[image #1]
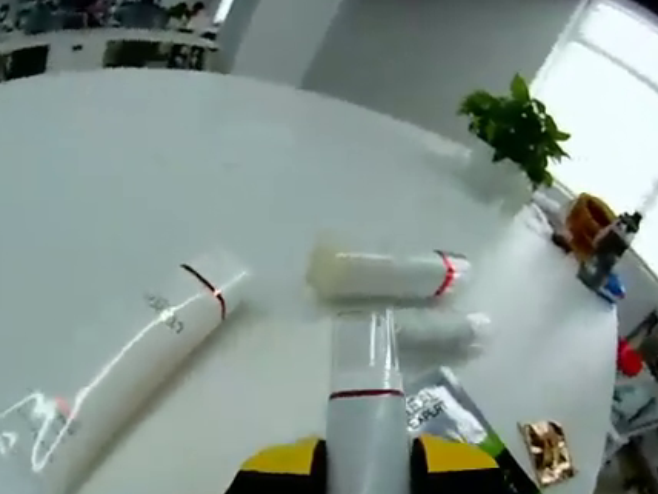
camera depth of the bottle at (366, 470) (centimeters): 8
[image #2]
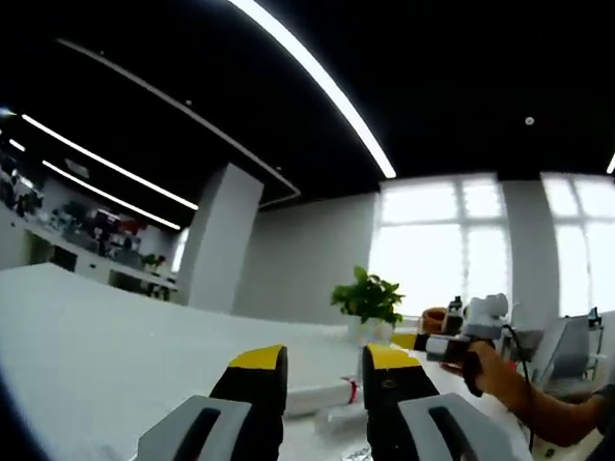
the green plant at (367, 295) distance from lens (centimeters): 98
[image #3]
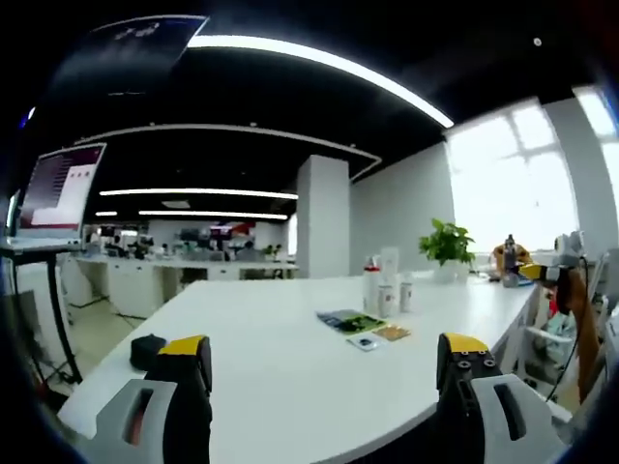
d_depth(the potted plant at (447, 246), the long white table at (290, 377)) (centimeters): 78
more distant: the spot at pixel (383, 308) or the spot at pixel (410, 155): spot at pixel (410, 155)
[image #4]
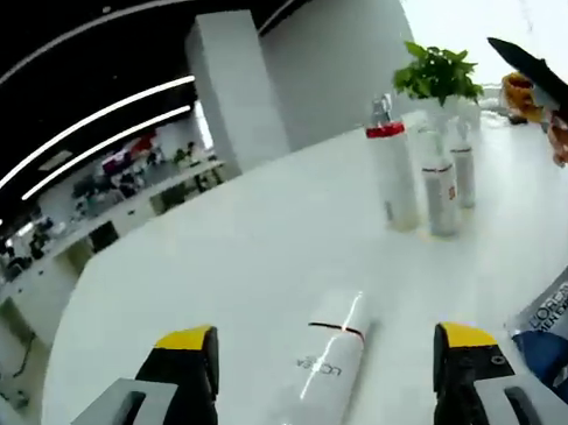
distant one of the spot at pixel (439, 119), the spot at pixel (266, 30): spot at pixel (266, 30)
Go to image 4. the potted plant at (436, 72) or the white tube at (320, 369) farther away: potted plant
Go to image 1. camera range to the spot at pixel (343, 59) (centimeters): 290
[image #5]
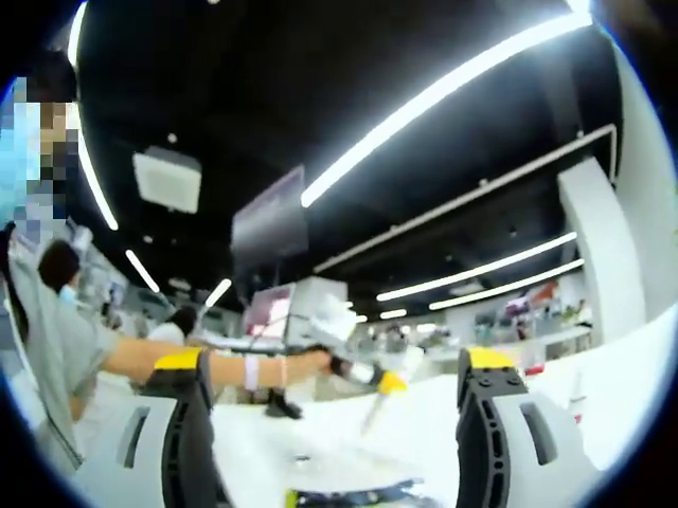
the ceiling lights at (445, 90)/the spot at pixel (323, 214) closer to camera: ceiling lights at (445, 90)
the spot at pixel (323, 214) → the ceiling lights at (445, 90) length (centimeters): 250
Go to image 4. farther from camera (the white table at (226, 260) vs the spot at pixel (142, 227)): spot at pixel (142, 227)
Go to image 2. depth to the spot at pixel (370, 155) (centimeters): 223
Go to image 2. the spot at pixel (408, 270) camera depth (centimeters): 219
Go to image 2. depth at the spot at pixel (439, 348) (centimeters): 26
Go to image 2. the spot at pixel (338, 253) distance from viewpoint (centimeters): 276
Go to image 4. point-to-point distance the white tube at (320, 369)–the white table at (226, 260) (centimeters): 25
